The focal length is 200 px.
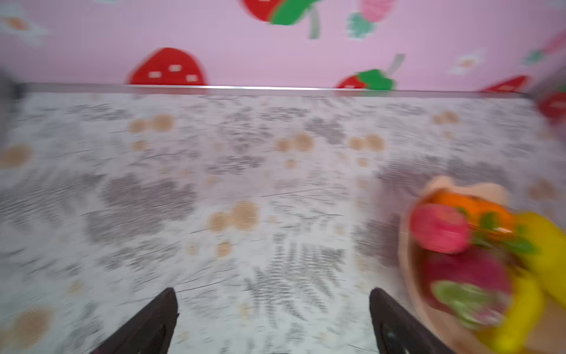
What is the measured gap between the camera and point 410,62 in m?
0.426

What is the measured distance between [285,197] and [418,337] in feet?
0.881

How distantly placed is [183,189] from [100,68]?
9.07 inches

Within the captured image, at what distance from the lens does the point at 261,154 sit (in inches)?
13.97

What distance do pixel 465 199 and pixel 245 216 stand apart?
0.320m

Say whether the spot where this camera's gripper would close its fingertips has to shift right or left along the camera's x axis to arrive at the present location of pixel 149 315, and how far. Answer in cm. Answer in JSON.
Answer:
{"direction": "left", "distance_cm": 4.7}

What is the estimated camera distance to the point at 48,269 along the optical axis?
0.260 m

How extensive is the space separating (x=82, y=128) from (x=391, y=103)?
59.9 centimetres

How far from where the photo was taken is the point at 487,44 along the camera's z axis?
1.397 feet

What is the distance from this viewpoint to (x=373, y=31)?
0.353 meters

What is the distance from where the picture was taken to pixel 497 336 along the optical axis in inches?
9.09

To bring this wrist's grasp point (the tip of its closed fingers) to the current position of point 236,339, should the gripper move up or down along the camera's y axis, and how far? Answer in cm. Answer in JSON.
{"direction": "down", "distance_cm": 13.4}

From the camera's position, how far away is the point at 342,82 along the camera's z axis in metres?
0.433

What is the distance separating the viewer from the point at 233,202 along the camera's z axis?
31.8 cm

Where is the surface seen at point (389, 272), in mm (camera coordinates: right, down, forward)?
(173, 126, 301)

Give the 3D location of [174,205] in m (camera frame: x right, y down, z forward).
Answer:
(-0.158, 0.032, 0.307)

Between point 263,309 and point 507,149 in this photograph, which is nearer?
point 263,309

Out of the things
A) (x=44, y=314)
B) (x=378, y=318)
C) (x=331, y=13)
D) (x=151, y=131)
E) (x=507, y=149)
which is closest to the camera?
(x=378, y=318)

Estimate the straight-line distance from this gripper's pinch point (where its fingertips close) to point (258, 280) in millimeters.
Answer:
202

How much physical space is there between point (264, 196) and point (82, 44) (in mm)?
341

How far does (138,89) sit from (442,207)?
53.5cm

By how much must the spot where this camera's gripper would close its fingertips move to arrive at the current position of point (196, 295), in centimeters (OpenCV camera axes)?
(-10.6, 8.9, 17.1)

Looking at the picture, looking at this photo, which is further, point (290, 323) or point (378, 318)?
point (290, 323)

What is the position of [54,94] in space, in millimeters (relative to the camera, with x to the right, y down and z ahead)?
(-395, -149, 353)

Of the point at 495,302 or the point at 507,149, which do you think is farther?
the point at 507,149

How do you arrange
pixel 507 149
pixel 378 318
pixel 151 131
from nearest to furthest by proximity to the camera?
1. pixel 378 318
2. pixel 151 131
3. pixel 507 149

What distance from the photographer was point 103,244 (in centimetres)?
27.7
